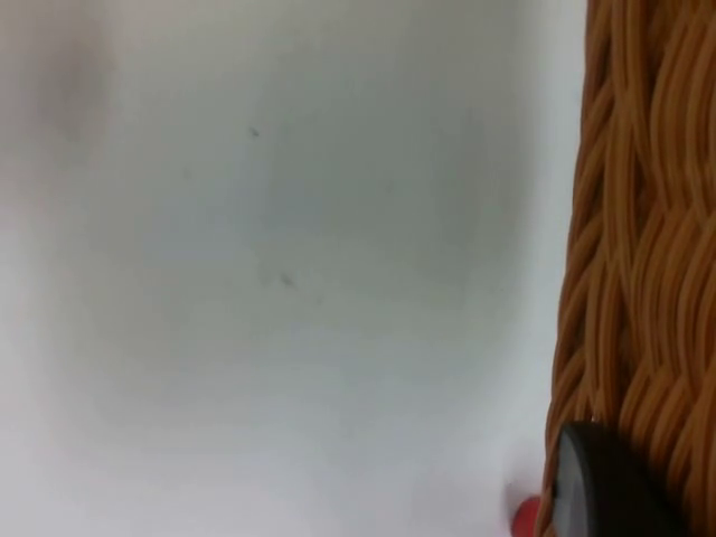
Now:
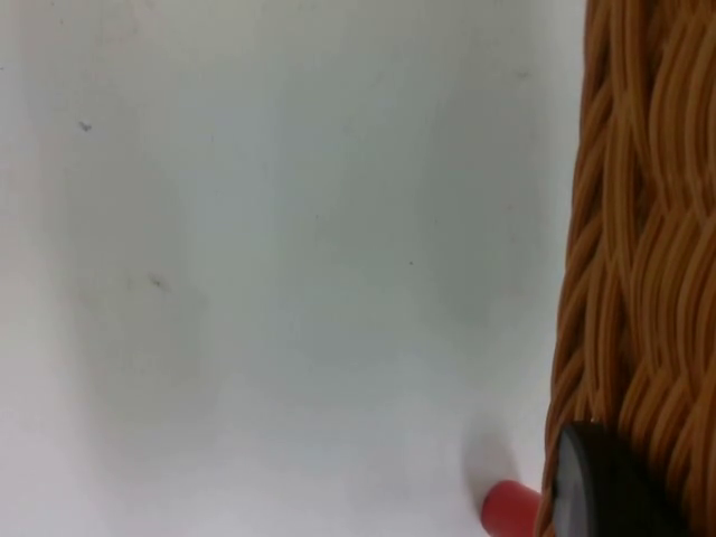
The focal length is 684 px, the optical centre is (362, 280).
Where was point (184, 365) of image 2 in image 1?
[298, 358]
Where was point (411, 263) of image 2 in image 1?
[494, 291]
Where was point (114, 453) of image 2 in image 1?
[230, 431]
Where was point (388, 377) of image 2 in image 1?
[460, 391]
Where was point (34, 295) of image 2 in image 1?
[188, 280]
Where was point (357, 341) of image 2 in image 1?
[439, 356]
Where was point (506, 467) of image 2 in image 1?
[541, 484]
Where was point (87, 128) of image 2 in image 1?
[255, 134]
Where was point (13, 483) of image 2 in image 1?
[143, 449]
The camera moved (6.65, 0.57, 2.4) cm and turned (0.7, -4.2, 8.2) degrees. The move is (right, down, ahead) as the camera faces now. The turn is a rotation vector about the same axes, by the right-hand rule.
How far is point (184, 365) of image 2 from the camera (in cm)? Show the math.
In image 1: (298, 358)
Lens distortion: small
With the camera's turn undone = (298, 358) rotated by (-0.7, 4.2, -8.2) degrees = (360, 371)
Disparity in x = 360 - 184 = 176 px
Pixels from centre = 360 - 362 = -2 px
Depth = (focal length · move right - pixels from centre · move ahead) / disparity = (684 · 6.65 - (-2) · 2.4) / 176 = (4548.6 - (-4.8)) / 176 = 4553.4 / 176 = 25.9 cm
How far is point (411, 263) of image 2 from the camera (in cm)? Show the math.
In image 1: (494, 291)
Lens distortion: small
With the camera's turn undone = (494, 291) rotated by (-0.7, 4.2, -8.2) degrees = (548, 277)
Disparity in x = 548 - 411 = 137 px
Pixels from centre = 548 - 362 = 186 px
Depth = (focal length · move right - pixels from centre · move ahead) / disparity = (684 · 6.65 - 186 · 2.4) / 137 = (4548.6 - 446.4) / 137 = 4102.2 / 137 = 29.9 cm
